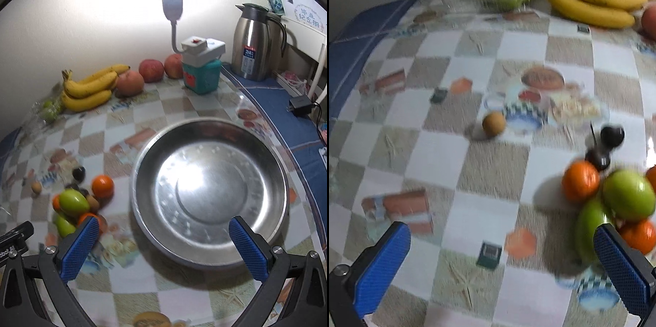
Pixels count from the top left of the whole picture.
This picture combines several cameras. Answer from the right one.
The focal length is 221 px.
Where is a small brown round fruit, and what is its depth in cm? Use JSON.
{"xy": [494, 122], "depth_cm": 22.5}
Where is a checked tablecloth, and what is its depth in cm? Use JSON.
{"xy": [439, 157], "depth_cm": 24.2}
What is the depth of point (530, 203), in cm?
21.0
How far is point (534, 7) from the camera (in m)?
0.332
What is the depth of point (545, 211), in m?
0.206
